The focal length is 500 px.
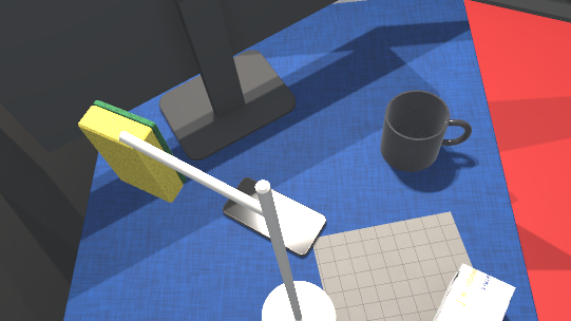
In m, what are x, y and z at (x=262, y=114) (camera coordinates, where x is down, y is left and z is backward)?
(-0.081, 0.043, -0.887)

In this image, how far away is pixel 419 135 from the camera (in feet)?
2.77

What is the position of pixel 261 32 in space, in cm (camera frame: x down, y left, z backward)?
(-20.9, 4.2, -82.3)

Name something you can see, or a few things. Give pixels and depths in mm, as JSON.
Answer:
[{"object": "phone", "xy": [290, 214], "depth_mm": 788}, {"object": "monitor", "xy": [126, 6], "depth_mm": 647}, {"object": "mug", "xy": [417, 123], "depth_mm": 847}]

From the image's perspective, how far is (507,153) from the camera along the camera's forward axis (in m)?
1.60

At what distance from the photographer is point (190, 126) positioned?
889 millimetres

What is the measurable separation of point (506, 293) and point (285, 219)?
0.31m

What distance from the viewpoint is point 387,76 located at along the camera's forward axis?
916 millimetres

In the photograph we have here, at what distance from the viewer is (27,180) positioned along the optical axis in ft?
2.43

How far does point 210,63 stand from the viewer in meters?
0.77

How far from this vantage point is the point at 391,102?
774 mm

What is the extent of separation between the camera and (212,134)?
0.88 meters
